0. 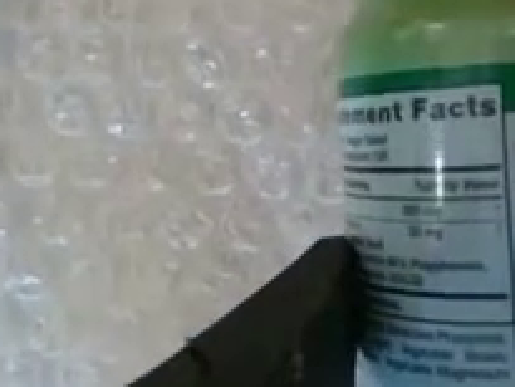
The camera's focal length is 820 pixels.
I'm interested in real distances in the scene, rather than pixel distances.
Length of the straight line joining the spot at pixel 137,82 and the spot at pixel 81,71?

~10 millimetres.

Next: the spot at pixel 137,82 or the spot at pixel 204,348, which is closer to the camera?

The spot at pixel 204,348.

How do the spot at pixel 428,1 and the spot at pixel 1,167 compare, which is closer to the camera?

The spot at pixel 428,1.

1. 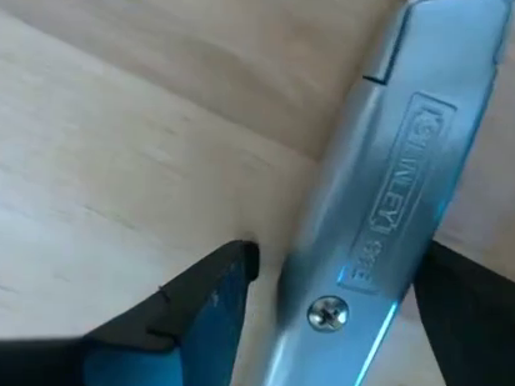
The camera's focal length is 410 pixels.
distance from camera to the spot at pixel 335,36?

~88 millimetres.

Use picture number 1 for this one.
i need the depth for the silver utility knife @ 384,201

~81 millimetres.

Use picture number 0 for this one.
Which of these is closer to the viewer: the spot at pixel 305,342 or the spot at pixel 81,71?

The spot at pixel 305,342.

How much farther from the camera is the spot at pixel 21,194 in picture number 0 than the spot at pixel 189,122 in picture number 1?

59 millimetres.

